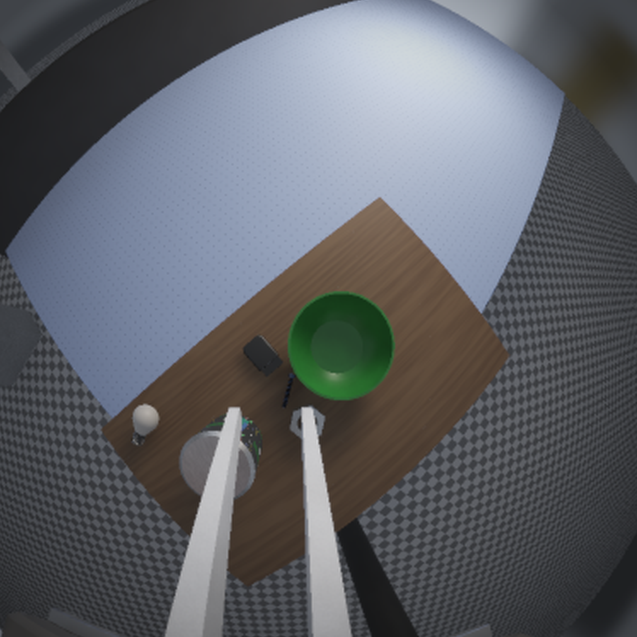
Input: Report the distance the plug at pixel (263, 355) lies ahead of the fingertips along the gripper's heading.
Output: Along the gripper's pointing direction, the plug at pixel (263, 355) lies ahead of the fingertips by 20.1 centimeters.
Input: For alignment with the bulb at pixel (143, 423), is a rightward move of the end effector required? (yes/no)
Output: No.
Input: Alignment to the can at pixel (205, 448), two components please: lateral and vertical.
Output: Pointing the fingers straight at the can at pixel (205, 448) calls for a shift of 6.8 centimeters to the left and 12.5 centimeters down.
Input: Align with the plug at pixel (263, 355): left or right?
Output: To line up with the plug at pixel (263, 355), the gripper must shift left.
Input: In the gripper's frame, where vertically is the bulb at pixel (143, 423) compared with the gripper's line of pointing?
Output: Viewed through the wrist-mounted camera, the bulb at pixel (143, 423) is displaced vertically from the gripper's boresight by 17.0 centimeters down.
Input: How far should I advance the hand so its fingertips are level with the bulb at pixel (143, 423)?
Output: For the fingertips to be even with the bulb at pixel (143, 423), the arm must advance 12.5 centimeters.
Input: Which is nearer the gripper: the surface at (430, 401), or the bowl at pixel (341, 344)?
Output: The fingertips lie closer to one of the surface at (430, 401) and the bowl at pixel (341, 344): the bowl at pixel (341, 344).
Input: How far forward along the gripper's axis does the can at pixel (205, 448) sit relative to the gripper's fingertips?
Output: The fingertips would draw even with the can at pixel (205, 448) after a forward move of 6.6 centimeters.
